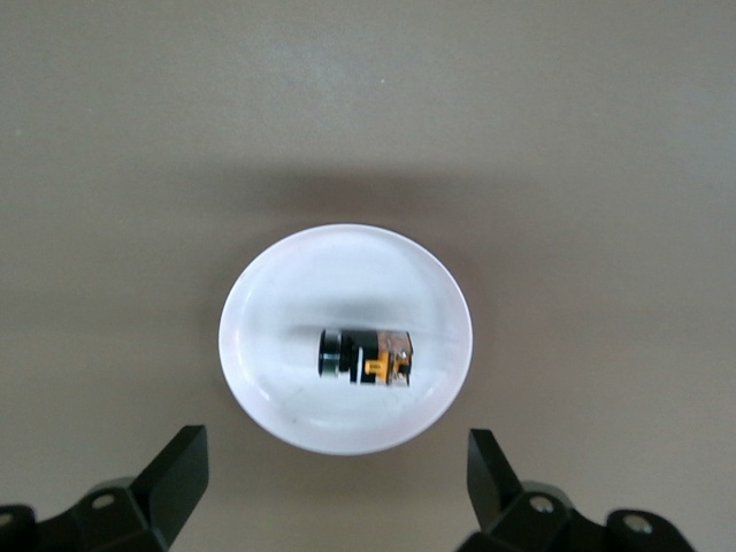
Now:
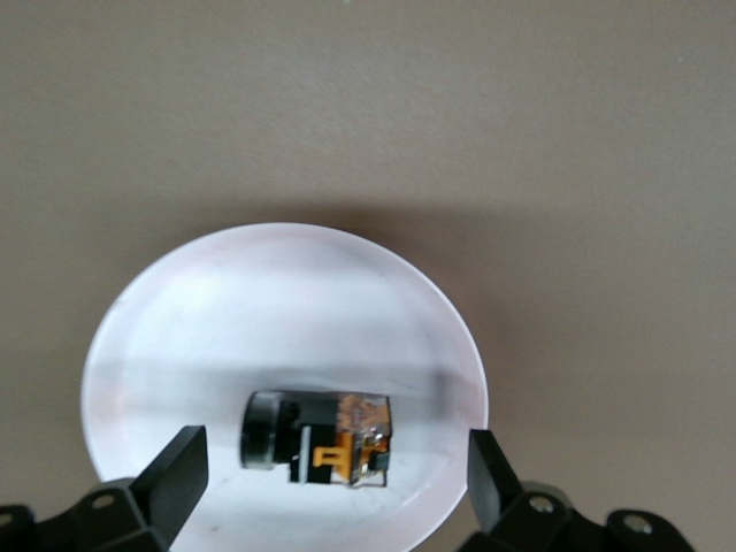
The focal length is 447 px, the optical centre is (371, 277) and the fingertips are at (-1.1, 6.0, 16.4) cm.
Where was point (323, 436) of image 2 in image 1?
[371, 353]
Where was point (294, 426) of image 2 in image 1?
[352, 348]
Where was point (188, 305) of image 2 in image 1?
[279, 274]
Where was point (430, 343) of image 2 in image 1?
[435, 297]
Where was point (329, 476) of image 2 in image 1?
[374, 379]
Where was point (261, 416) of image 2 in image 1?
[331, 344]
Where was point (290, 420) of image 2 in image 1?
[349, 345]
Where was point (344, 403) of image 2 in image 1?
[380, 336]
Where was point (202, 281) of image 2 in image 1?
[289, 259]
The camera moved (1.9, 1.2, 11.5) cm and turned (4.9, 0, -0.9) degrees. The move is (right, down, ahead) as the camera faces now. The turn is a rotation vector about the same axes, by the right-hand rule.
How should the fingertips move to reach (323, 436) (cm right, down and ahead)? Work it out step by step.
Same point in image 1: (371, 353)
Lens distortion: small
With the camera's turn undone = (371, 353) rotated by (-4.9, 0, 0.9) degrees = (369, 393)
Shift in x = 369 - 323 = 46 px
Pixels from centre = 369 - 371 = -2 px
Depth = (focal length * move right - pixels from centre * move ahead) / shift = (447 * 1.9 - (-2) * 11.5) / 46 = (849.3 - (-23)) / 46 = 872.3 / 46 = 19.0 cm
Right of the camera = (x - centre x) * depth / focal length = (323 - 371) * 19.0 / 447 = -2.0 cm
Down from the camera = (y - centre y) * depth / focal length = (436 - 277) * 19.0 / 447 = 6.8 cm
Offset = (right, down, depth) - fingertips = (-2.0, 6.8, 19.0) - (-1.1, 6.0, 16.4) = (-0.9, 0.8, 2.6) cm
Is that point where the fingertips would close? no
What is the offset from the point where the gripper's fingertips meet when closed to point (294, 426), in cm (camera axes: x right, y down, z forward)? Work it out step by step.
Same point in image 1: (352, 348)
Lens distortion: small
With the camera's turn undone = (352, 348) rotated by (-4.9, 0, 0.9) degrees = (350, 388)
Shift in x = 350 - 294 = 56 px
Pixels from centre = 350 - 371 = -21 px
Depth = (focal length * move right - pixels from centre * move ahead) / shift = (447 * 1.9 - (-21) * 11.5) / 56 = (849.3 - (-241.5)) / 56 = 1090.8 / 56 = 19.5 cm
Right of the camera = (x - centre x) * depth / focal length = (294 - 371) * 19.5 / 447 = -3.4 cm
Down from the camera = (y - centre y) * depth / focal length = (426 - 277) * 19.5 / 447 = 6.5 cm
Offset = (right, down, depth) - fingertips = (-3.4, 6.5, 19.5) - (-1.1, 6.0, 16.4) = (-2.3, 0.5, 3.1) cm
Is that point where the fingertips would close? no
